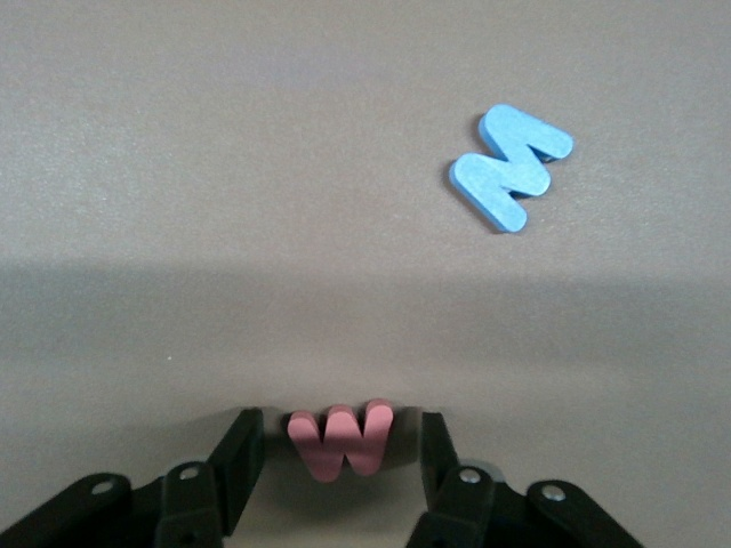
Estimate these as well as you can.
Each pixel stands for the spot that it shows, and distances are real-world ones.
Query: What is the Euclidean distance between the point at (70, 371) and the point at (343, 196)?
Result: approximately 11.0 cm
Query: What is the Euclidean distance between the point at (82, 438) and the point at (432, 293)?
Result: approximately 13.1 cm
Query: What is the Euclidean distance between the point at (665, 156) and the point at (462, 309)?
Result: approximately 9.4 cm
Query: How far away from the viewer does the point at (462, 309) sit?
Result: approximately 15.8 cm
Query: Is distance camera to the point at (432, 293) smaller than 9.9 cm? Answer yes or no.
Result: no
Query: Could you estimate how far the point at (343, 196) is from the camera?
Result: approximately 15.2 cm
Query: Camera-to-point at (70, 371) range?
Result: approximately 14.8 cm
